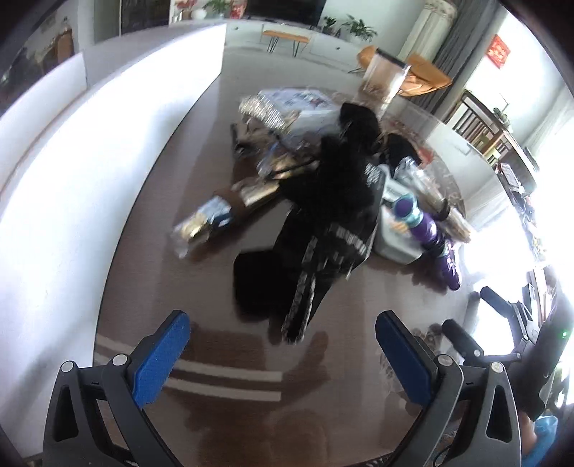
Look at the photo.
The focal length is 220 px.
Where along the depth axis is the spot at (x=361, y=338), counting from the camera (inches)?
5.6 inches

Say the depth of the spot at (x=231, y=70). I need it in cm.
27.4 centimetres

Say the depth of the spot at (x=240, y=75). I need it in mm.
268 millimetres

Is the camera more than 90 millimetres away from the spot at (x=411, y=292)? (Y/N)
Y

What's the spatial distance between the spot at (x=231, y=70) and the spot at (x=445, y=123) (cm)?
62.3 centimetres

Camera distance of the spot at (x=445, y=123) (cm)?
46.2 centimetres

